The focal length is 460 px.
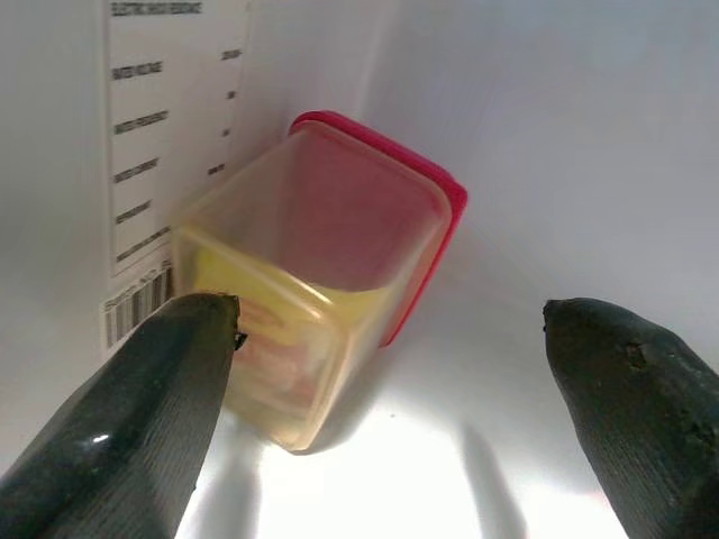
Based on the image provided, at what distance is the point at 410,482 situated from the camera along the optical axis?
156 millimetres

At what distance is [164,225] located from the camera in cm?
11.2

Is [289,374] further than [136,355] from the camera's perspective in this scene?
Yes

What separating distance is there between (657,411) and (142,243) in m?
0.106

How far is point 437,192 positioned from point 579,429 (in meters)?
0.097

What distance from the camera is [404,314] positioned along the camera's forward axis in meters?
0.196

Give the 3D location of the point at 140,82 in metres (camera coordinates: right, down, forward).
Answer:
(-0.041, -0.035, 0.085)

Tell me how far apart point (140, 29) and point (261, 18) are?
40 millimetres

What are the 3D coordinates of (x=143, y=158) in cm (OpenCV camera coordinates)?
(-4.5, -2.3, 9.5)

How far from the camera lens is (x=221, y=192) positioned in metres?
0.124

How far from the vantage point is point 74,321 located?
98mm

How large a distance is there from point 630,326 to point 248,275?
0.269 feet

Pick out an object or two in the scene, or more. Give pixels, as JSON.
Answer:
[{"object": "red lid", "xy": [439, 249]}]

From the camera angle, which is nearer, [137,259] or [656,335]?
[656,335]

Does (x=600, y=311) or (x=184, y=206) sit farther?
(x=184, y=206)

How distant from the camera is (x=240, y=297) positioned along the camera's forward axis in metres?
0.117

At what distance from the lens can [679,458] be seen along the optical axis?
0.060 metres

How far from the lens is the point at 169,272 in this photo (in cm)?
12.3
